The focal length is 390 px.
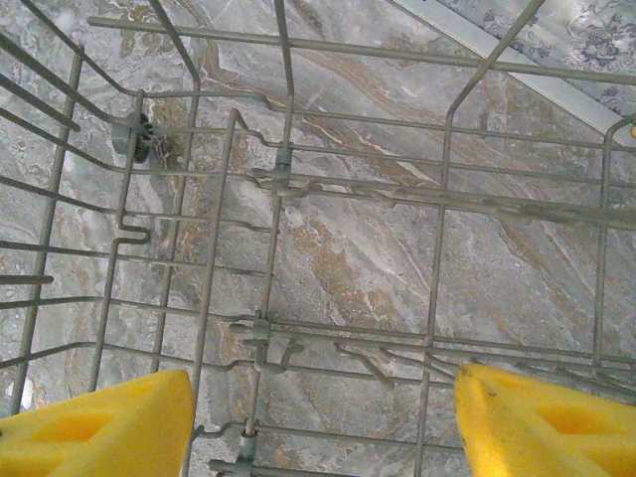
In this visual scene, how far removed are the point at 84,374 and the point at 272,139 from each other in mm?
223

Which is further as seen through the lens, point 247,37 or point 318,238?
point 318,238

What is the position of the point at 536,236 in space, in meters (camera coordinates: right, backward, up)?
(0.165, -0.294, 0.002)

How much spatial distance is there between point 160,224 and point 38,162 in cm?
11.0

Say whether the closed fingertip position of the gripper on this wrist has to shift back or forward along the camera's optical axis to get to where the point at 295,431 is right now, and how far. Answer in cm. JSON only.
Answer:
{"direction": "forward", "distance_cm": 14.9}

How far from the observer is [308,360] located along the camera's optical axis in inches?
11.12

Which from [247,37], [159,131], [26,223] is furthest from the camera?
[26,223]

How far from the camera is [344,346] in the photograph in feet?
0.928

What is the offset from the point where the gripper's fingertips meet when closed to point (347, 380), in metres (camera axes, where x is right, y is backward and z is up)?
(0.019, -0.188, -0.067)

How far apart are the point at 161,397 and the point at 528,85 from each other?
1.153 ft

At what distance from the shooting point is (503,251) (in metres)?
0.293

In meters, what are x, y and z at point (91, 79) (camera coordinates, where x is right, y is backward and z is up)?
(-0.182, -0.308, 0.128)

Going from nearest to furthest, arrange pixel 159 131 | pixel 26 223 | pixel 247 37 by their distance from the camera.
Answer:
pixel 247 37 → pixel 159 131 → pixel 26 223

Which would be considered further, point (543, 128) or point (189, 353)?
point (543, 128)

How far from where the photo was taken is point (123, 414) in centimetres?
6.9

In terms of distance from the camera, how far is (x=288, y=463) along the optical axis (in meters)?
0.274

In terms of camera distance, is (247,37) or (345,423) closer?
(247,37)

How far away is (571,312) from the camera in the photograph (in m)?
0.288

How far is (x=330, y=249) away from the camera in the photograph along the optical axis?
29.2 cm

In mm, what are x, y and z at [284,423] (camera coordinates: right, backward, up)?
(-25, -277, -133)

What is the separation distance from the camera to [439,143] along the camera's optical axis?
30.3 cm

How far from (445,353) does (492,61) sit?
17.8 cm

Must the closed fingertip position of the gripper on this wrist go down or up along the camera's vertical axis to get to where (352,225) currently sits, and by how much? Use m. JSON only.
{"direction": "up", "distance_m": 0.046}

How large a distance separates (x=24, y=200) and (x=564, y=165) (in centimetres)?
42.1

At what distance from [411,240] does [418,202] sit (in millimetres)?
30

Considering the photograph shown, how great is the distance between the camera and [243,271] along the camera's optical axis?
0.252 metres

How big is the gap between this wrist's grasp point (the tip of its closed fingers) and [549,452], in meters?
0.049
